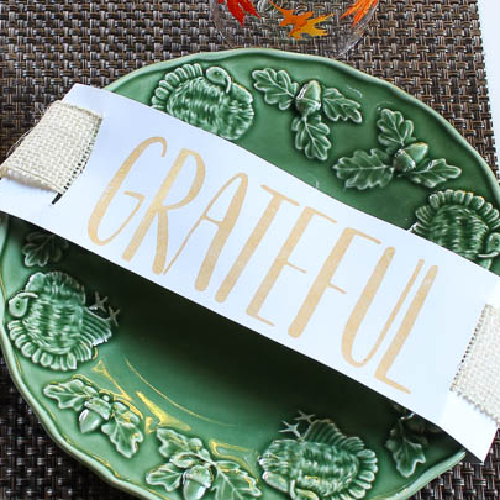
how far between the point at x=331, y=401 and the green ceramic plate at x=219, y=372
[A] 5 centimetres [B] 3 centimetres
A
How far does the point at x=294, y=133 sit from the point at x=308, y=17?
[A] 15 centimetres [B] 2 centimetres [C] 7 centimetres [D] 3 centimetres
C
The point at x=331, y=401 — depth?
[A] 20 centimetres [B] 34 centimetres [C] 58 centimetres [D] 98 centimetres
C
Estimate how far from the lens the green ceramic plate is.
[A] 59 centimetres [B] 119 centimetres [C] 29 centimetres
A
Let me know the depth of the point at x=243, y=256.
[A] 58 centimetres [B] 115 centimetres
A
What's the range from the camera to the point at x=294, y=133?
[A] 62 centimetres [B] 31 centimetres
A
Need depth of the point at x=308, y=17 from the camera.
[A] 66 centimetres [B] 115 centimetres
A
